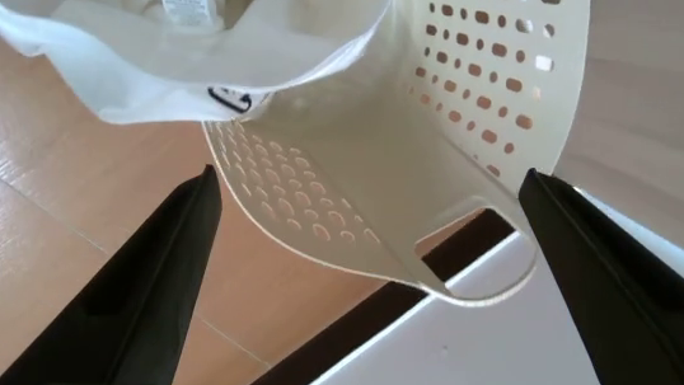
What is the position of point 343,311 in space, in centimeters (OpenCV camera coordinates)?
(0.5, 27.0, 92.0)

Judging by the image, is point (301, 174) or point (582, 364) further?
point (582, 364)

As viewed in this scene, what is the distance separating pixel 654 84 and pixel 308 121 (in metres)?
0.532

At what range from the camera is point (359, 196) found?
0.496 metres

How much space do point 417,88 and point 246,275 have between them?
0.445m

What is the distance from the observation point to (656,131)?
0.672m

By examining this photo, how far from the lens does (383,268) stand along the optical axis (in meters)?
0.403

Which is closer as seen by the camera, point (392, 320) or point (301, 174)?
point (301, 174)

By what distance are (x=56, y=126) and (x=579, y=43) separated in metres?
0.624

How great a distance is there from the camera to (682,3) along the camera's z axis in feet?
1.735

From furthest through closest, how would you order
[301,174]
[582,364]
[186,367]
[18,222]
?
[186,367], [582,364], [18,222], [301,174]

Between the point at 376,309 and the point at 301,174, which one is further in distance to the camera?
the point at 376,309

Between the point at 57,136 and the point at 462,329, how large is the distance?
2.495ft

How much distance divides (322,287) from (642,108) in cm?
65.7

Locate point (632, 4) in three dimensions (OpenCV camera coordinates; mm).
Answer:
(417, -270, 592)

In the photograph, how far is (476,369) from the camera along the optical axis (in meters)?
0.754

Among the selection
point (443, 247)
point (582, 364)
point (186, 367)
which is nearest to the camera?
point (582, 364)

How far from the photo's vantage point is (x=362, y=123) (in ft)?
1.977

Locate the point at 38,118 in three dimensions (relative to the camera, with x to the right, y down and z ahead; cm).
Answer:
(-38.1, -9.3, 51.4)

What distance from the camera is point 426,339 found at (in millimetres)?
838

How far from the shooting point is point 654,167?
71.9 centimetres

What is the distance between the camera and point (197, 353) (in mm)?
803

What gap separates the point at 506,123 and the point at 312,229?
0.288 meters
